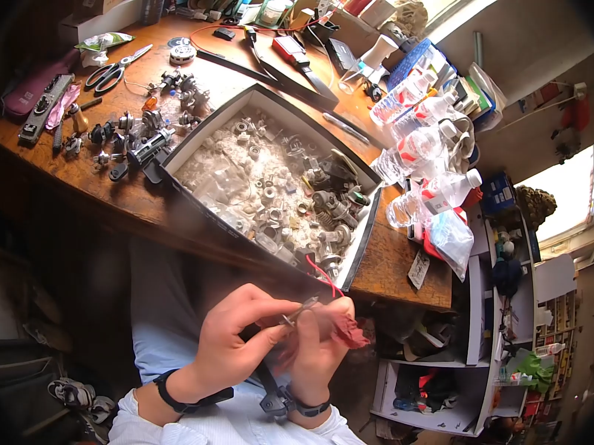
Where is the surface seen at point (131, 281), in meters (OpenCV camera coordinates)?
(-0.396, 0.140, 0.429)

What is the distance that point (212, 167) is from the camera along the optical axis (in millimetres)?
336

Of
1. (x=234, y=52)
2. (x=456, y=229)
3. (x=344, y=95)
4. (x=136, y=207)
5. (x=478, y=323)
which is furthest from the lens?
(x=478, y=323)

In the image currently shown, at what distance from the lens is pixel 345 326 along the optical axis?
0.208m

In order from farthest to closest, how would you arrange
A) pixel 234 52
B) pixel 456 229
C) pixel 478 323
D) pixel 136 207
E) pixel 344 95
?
pixel 478 323 > pixel 344 95 > pixel 456 229 > pixel 234 52 > pixel 136 207

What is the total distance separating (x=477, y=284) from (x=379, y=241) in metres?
0.882

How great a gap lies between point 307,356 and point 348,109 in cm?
57.4

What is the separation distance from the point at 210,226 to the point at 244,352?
183 mm

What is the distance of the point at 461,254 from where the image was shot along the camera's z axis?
508mm

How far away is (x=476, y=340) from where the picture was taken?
2.493ft

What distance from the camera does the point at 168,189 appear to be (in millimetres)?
298

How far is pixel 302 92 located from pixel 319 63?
210mm

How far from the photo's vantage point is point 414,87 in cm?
46.4

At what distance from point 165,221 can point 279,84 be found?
0.382 meters

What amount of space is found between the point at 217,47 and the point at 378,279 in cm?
65.5

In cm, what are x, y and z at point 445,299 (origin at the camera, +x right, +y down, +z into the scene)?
(42.8, 22.2, 53.1)

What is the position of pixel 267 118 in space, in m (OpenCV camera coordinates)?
(-0.056, -0.198, 0.402)

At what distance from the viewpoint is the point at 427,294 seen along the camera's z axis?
49.0cm

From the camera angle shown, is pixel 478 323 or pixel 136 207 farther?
pixel 478 323

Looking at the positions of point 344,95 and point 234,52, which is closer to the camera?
point 234,52

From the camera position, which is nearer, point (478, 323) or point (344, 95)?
point (344, 95)

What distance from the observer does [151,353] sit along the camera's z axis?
1.185 feet

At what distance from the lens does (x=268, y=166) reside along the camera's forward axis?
0.387 meters
